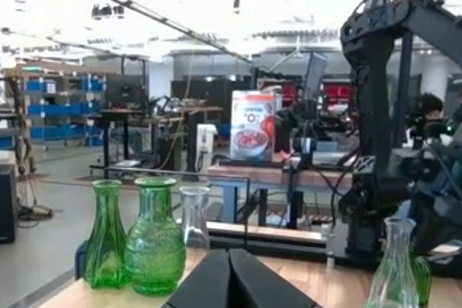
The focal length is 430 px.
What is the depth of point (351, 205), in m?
0.723
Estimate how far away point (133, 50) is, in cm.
527.0
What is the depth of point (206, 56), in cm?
526.6
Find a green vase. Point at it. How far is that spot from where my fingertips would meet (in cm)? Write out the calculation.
Where the fingertips would meet: at (232, 270), depth: about 11.0 cm
Green vase: at (156, 255), depth: about 50.3 cm
Forward = object depth - fingertip depth = 50.3 - 11.0 = 39.3 cm
Right of the fingertips: about -5.3 cm
Down from the fingertips: about 5.1 cm
Straight-line distance = sqrt(forward^2 + right^2 + down^2) = sqrt(39.3^2 + (-5.3)^2 + 5.1^2) = 40.0 cm
